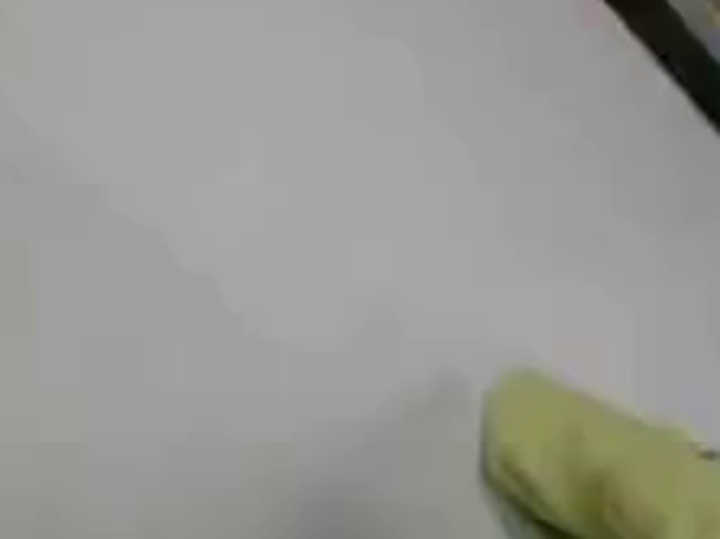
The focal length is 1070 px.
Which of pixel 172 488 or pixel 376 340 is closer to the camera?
pixel 172 488

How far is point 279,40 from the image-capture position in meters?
0.30

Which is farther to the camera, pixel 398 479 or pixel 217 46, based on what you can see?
pixel 217 46

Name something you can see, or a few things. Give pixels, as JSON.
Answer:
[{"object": "lime fabric", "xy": [621, 501]}]

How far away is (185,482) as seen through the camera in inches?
7.46

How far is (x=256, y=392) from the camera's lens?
0.21 metres

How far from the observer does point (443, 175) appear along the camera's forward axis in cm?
32.6

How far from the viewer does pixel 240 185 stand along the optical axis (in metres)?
0.25

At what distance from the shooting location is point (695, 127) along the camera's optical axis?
583 millimetres

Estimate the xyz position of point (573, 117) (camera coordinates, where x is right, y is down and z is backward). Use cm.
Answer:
(8.9, -6.3, -44.1)

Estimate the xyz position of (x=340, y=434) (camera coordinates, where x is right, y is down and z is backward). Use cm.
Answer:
(-0.3, 3.4, -22.5)

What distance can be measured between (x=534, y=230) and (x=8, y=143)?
18.5cm

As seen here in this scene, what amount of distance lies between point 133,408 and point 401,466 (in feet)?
0.21

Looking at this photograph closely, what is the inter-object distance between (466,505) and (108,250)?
94 mm

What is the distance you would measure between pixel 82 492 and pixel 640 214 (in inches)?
12.22

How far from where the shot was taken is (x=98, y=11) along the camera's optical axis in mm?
250

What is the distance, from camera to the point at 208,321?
216mm
